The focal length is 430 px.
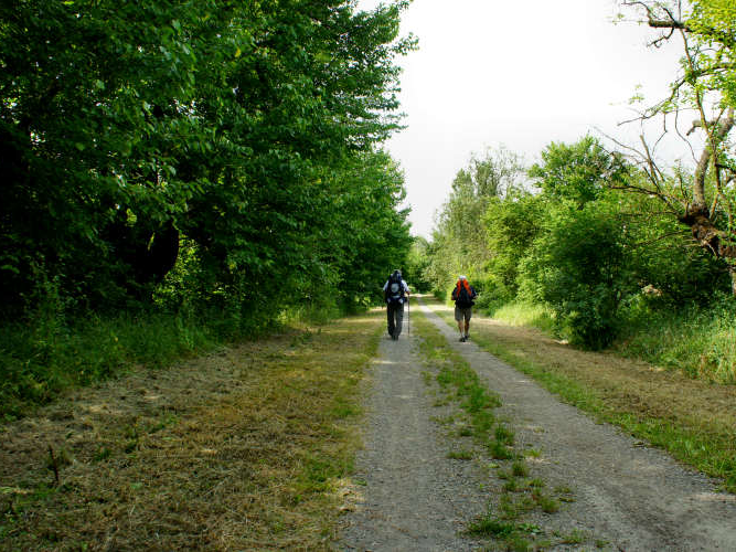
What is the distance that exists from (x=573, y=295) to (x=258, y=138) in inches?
384

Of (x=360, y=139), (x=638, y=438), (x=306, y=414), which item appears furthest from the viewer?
(x=360, y=139)

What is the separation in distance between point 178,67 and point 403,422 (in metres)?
5.40

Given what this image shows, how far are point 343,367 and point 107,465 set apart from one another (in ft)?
17.4

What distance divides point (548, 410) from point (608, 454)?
164 cm

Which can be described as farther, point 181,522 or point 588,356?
point 588,356

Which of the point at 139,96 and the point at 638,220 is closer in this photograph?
the point at 139,96

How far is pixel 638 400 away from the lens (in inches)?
251

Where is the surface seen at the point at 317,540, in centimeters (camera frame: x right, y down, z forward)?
(-34, 178, 295)

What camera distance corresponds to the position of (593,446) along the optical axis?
15.2ft

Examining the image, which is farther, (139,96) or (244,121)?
(244,121)

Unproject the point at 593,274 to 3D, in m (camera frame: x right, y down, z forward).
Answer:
(6.91, -0.05, 12.93)

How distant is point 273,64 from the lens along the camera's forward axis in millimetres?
10178

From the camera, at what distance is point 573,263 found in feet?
42.7

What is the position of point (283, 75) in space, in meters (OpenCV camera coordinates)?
(-1.97, -4.69, 10.30)

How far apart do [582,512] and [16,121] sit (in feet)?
26.3

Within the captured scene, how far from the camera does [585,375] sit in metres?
8.17

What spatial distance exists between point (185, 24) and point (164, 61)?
1004 millimetres

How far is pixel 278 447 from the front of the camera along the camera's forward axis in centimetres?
458

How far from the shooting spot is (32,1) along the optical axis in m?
5.12

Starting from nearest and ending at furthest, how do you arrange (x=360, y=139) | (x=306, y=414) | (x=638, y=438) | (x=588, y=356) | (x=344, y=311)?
(x=638, y=438) → (x=306, y=414) → (x=588, y=356) → (x=360, y=139) → (x=344, y=311)

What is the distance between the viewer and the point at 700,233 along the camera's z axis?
486 inches

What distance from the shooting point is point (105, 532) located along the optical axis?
2985mm
